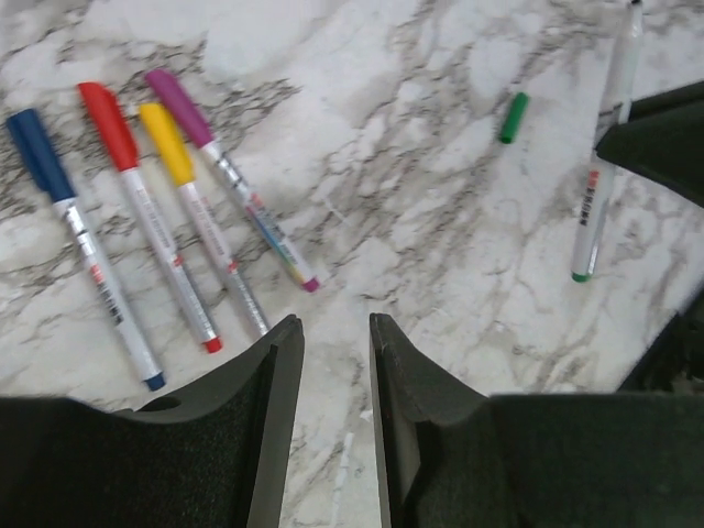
Question: The white pen at 614,109 vs. the blue cap at 25,127 — which is nearer the gripper?
Answer: The white pen.

